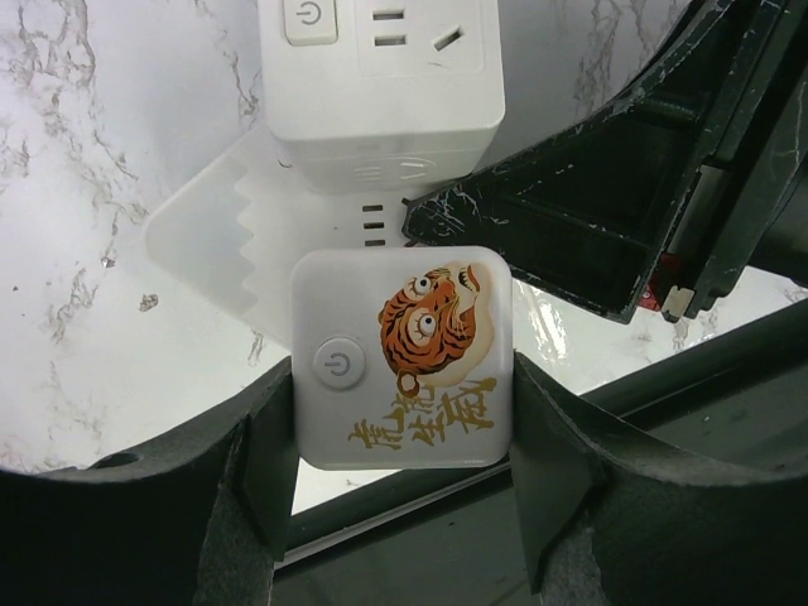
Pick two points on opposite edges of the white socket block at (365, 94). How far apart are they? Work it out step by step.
Real size ≈ 6.7 cm
Endpoints: (265, 94), (504, 94)
Size in the image = 504 − 265 = 239 px
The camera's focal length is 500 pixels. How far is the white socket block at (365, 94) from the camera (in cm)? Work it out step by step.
Depth = focal length × real size ÷ size in the image = 500 × 6.7 ÷ 239 = 14.0 cm
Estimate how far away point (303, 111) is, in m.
0.14
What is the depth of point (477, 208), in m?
0.17
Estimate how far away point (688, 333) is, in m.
0.27
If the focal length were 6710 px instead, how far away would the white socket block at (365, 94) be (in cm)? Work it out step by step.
Depth = focal length × real size ÷ size in the image = 6710 × 6.7 ÷ 239 = 188.1 cm
